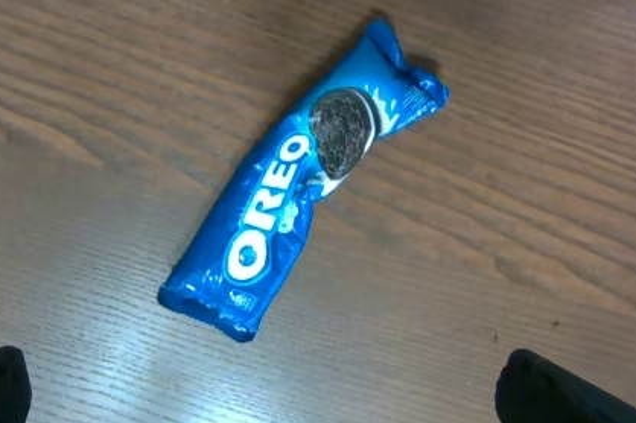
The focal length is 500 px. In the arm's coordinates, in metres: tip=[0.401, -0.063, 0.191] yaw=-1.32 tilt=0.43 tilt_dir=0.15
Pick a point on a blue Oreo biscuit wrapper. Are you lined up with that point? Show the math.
Blue Oreo biscuit wrapper: at (376, 93)
Where the gripper would land: (244, 254)
Error right in the picture ≈ 0.069 m
Error up in the picture ≈ 0.087 m
Picture right, in the arm's axes = (cos(yaw), sin(yaw)) = (cos(-1.32), sin(-1.32)) = (0.248, -0.969)
Picture up, in the arm's axes = (-sin(yaw), cos(yaw)) = (0.969, 0.248)
Move = error right * picture right + error up * picture up = 0.069 * (0.248, -0.969) + 0.087 * (0.969, 0.248) = (0.101, -0.045) m
Target = tip + move = (0.401, -0.063) + (0.101, -0.045) = (0.502, -0.108) m
Length of the move = sqrt(0.101^2 + (-0.045)^2) = 0.111 m
Lined up (within 0.02 m)? 0.111 >= 0.02, so no
